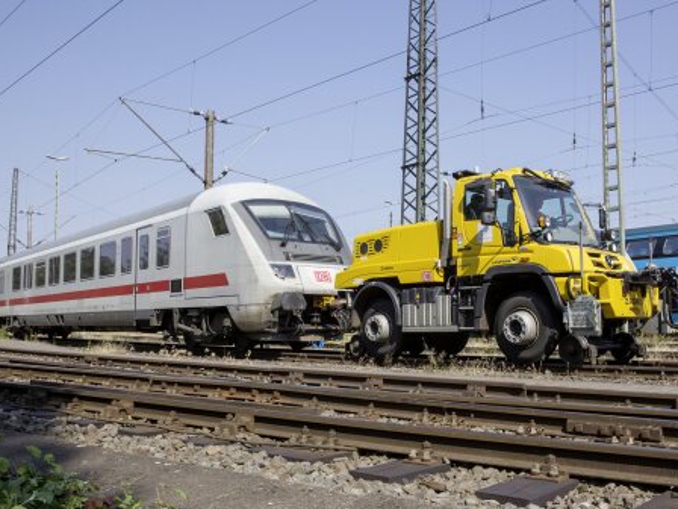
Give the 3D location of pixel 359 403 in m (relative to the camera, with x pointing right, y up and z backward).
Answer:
(0.19, -1.41, -7.01)

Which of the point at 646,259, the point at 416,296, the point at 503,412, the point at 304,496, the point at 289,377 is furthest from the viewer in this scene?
the point at 646,259

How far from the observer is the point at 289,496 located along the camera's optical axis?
4.04 metres

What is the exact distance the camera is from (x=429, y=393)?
7683 millimetres

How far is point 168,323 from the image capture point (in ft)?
52.3

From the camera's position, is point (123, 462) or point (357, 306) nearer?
point (123, 462)

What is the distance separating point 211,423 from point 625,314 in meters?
6.14

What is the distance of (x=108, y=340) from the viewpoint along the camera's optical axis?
24748 millimetres

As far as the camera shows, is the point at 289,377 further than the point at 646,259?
No

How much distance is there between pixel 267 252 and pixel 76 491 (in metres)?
9.49

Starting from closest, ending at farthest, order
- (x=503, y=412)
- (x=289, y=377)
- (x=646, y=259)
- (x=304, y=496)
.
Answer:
(x=304, y=496)
(x=503, y=412)
(x=289, y=377)
(x=646, y=259)

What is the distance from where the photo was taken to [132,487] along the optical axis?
4.38 m

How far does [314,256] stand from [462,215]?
3.90 metres

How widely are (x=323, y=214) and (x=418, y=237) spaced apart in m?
3.69

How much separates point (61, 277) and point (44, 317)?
2.00 metres

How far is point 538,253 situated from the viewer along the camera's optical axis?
10.3 meters

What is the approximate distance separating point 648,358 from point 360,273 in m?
5.60

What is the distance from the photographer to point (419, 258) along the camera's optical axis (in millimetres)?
11988

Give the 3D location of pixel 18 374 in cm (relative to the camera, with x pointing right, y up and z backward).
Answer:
(-504, -192, -1233)

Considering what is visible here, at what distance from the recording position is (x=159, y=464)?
497cm

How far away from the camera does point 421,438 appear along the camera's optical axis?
202 inches

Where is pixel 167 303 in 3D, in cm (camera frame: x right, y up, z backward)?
(-346, -101, -1557)

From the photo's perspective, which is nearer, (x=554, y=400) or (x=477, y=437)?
(x=477, y=437)
